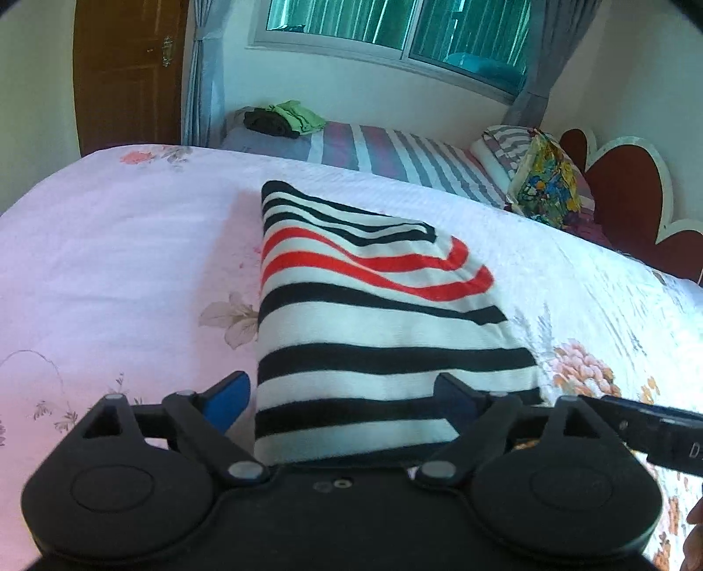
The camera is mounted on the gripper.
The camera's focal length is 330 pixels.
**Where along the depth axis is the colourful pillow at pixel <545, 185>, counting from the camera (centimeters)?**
123.8

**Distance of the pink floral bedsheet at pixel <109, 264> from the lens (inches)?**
10.4

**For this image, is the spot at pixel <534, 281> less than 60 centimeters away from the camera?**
Yes

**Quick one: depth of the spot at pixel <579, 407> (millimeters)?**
76

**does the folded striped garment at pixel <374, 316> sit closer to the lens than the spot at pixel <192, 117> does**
Yes

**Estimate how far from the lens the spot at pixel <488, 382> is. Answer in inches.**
7.9

